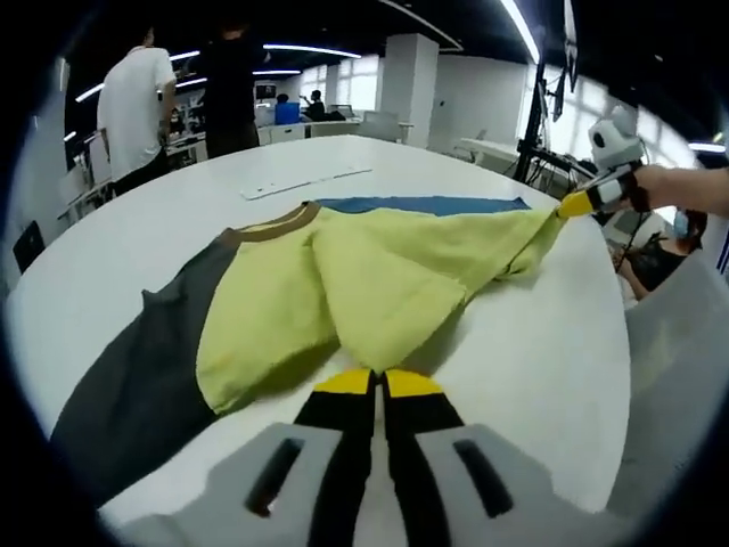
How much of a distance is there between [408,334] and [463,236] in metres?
0.13

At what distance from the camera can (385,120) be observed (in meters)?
2.54

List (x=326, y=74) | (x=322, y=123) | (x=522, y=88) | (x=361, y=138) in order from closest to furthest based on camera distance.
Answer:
(x=361, y=138), (x=322, y=123), (x=522, y=88), (x=326, y=74)

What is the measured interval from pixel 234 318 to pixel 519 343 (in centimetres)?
22.6

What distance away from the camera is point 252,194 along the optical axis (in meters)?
0.37

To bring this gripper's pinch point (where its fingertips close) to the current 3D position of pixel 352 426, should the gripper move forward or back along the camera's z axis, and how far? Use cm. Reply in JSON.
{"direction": "back", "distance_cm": 5.9}

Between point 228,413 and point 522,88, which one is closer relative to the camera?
point 228,413

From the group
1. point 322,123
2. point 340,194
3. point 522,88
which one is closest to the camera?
point 340,194

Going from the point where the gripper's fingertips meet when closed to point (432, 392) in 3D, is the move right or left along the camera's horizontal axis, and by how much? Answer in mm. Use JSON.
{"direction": "right", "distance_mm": 26}

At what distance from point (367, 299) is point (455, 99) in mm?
5254

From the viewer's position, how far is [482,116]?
3638 mm

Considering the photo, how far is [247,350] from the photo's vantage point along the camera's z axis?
5.40 inches

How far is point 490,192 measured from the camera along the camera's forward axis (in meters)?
0.49

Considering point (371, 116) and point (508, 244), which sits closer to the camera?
point (508, 244)

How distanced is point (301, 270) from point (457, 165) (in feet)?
2.18

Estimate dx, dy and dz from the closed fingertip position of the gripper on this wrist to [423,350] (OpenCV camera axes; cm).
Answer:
(3.6, 0.6, 3.1)

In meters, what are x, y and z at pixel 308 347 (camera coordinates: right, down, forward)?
(-0.042, 0.050, 0.142)

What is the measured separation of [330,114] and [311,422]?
10.098 ft

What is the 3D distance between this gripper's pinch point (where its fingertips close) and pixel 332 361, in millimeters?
31

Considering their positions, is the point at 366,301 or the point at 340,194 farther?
the point at 340,194

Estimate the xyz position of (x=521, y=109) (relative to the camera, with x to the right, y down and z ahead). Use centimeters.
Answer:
(270.2, -291.6, 309.7)

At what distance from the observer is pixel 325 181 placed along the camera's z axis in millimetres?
436

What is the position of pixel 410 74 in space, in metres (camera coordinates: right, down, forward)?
(0.624, -3.378, 3.163)

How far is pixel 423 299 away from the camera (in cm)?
14.1

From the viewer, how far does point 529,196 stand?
535mm

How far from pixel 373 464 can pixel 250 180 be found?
1.709ft

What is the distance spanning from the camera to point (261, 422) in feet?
0.34
